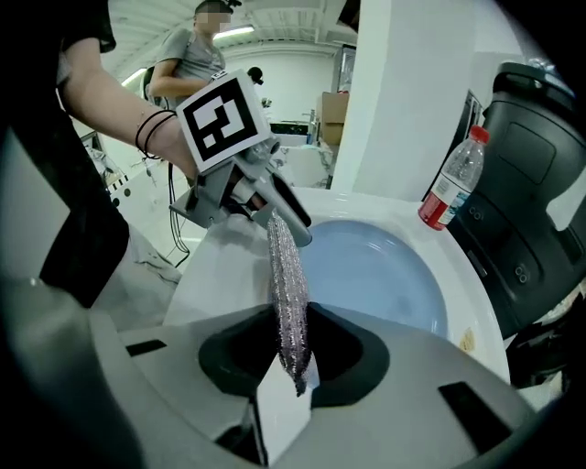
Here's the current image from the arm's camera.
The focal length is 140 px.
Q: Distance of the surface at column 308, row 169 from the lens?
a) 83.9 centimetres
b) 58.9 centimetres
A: b)
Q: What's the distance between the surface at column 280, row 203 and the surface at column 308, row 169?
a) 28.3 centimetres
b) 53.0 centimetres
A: b)
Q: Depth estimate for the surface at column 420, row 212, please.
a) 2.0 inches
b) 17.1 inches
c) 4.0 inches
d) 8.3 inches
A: d)
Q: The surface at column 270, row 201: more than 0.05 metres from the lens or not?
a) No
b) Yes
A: b)
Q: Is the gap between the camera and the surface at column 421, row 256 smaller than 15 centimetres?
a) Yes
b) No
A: b)
